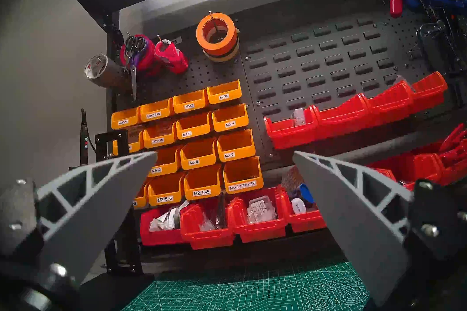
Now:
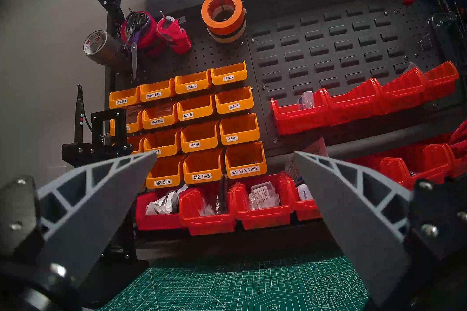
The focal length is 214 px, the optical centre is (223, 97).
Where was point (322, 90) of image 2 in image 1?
[312, 107]
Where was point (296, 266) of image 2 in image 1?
[293, 275]
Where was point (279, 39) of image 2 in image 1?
[272, 56]
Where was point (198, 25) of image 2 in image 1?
[194, 45]
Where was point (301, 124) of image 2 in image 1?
[293, 140]
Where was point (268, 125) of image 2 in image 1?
[264, 140]
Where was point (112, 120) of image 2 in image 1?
[115, 141]
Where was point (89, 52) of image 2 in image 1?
[91, 76]
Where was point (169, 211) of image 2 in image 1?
[171, 227]
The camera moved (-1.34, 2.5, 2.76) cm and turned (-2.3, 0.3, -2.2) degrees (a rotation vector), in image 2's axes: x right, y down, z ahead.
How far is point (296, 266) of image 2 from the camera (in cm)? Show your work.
In image 1: (293, 275)
Lens distortion: too large to triangulate
Depth ≈ 34.4 cm
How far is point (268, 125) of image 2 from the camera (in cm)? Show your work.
In image 1: (264, 140)
Lens distortion: small
With the camera's turn undone = (264, 140) rotated by (2.3, -0.3, 2.2) degrees = (261, 133)
Parallax in y = 133 - 125 = 8 px, too small to triangulate
Depth ≈ 57.4 cm
